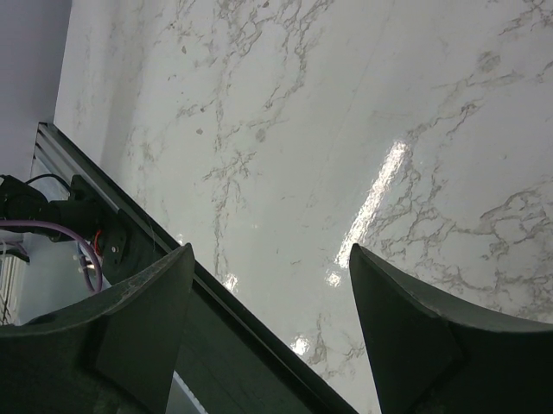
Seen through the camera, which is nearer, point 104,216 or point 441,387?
point 441,387

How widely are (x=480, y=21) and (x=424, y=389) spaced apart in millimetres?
239

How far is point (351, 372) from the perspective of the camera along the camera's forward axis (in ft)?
0.934

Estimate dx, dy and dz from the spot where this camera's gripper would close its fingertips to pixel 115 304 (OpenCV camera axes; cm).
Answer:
(-3.8, 0.4, -6.4)

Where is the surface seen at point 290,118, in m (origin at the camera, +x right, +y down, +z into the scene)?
(0.015, -0.083, 0.313)

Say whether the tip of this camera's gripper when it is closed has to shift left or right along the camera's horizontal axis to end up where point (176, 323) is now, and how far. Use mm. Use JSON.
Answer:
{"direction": "left", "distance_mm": 34}

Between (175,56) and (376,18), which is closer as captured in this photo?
(376,18)

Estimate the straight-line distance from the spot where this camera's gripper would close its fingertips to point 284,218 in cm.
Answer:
17.3

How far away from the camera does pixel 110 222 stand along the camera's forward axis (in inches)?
19.90

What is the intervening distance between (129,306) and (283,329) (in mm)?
263

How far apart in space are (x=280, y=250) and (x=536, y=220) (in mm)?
199

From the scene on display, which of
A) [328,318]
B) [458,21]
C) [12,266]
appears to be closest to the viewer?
[458,21]

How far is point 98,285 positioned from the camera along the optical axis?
532 mm

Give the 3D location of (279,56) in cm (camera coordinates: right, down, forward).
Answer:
(0.4, -14.3, 31.8)

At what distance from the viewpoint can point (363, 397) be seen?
0.915 ft

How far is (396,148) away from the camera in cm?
25.5

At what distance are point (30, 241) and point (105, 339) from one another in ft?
2.748

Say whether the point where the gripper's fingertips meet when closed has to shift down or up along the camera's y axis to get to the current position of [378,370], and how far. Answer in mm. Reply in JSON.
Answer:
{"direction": "down", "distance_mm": 34}

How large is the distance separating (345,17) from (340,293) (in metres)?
0.231

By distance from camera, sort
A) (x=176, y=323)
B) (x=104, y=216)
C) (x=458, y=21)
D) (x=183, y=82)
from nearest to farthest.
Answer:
1. (x=176, y=323)
2. (x=458, y=21)
3. (x=183, y=82)
4. (x=104, y=216)

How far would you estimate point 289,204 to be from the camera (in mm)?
317

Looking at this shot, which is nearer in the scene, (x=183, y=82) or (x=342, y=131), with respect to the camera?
(x=342, y=131)

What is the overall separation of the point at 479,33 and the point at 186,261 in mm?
234

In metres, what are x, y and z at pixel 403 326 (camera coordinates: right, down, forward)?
(0.034, 0.032, 0.090)

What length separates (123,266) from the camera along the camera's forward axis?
1.620 feet

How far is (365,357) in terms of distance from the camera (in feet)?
0.907

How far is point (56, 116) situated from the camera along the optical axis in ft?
2.101
